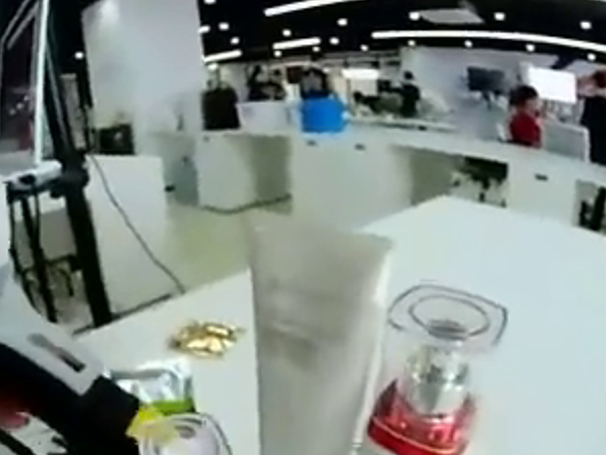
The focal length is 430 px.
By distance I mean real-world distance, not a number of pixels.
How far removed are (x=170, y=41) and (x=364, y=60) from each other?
2593 millimetres

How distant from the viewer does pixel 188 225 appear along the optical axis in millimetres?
3502

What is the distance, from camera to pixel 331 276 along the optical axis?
146 mm

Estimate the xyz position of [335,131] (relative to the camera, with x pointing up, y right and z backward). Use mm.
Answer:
(704, 263, -3140)

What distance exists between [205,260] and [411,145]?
152.5 centimetres

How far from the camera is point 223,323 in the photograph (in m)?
0.462

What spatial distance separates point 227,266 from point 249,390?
231.9 cm

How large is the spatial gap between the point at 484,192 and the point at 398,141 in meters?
1.292

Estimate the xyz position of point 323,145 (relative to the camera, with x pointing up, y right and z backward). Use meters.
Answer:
(0.564, 0.158, -2.972)

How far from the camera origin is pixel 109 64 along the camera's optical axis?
398.3 centimetres

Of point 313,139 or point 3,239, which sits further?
point 313,139

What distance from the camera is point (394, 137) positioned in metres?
2.945

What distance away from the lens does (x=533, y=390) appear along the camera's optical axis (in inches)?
13.64

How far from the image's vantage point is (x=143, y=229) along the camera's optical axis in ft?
6.877

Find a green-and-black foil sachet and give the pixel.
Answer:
(156, 394)

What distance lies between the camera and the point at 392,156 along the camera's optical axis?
2.709 meters

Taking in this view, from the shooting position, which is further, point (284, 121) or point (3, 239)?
point (284, 121)

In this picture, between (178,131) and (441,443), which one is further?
(178,131)
